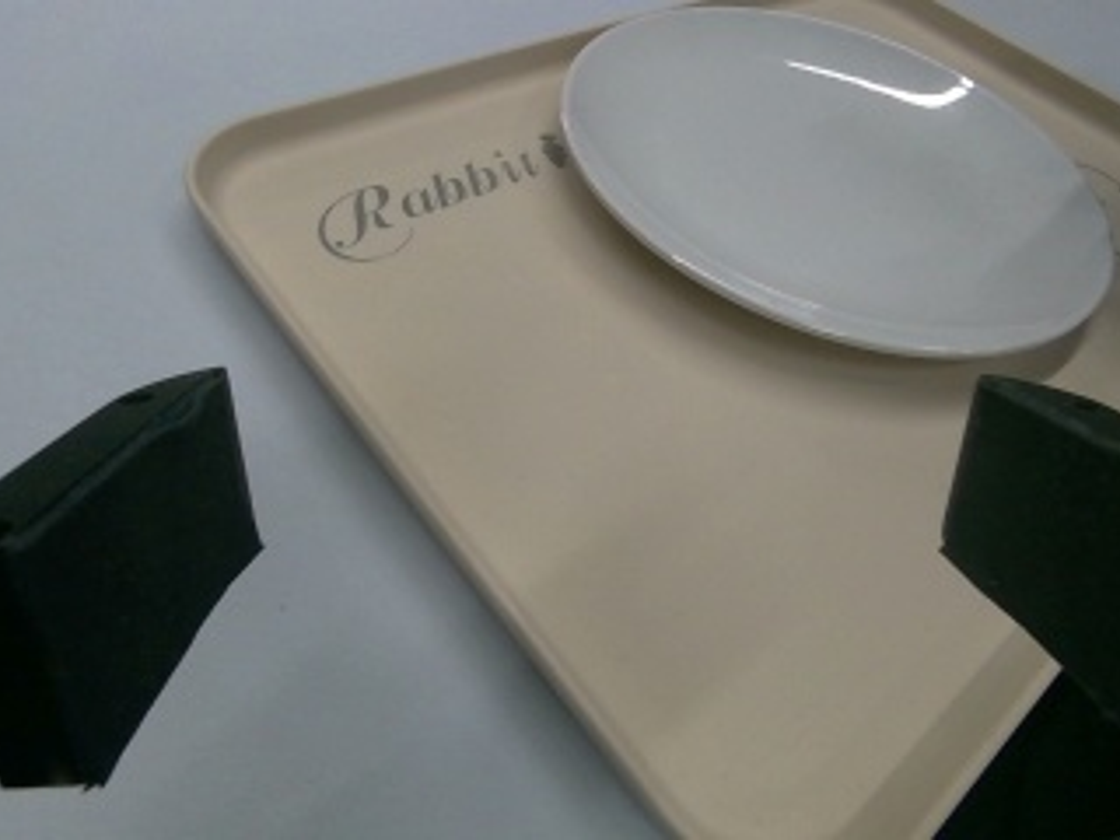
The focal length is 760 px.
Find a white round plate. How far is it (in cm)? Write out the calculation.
Position in the image: (841, 183)
Endpoints: (571, 68), (1102, 295)
Apparent span = √((1102 − 571)² + (295 − 68)²) = 577 px
Physical span ≈ 19.9 cm
Depth = focal length × physical span ÷ apparent span = 760 × 19.9 ÷ 577 = 26.2 cm
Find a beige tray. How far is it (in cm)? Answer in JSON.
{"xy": [673, 463], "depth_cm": 20.2}
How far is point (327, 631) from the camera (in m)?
0.162
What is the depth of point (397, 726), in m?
0.152
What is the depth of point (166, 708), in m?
0.147
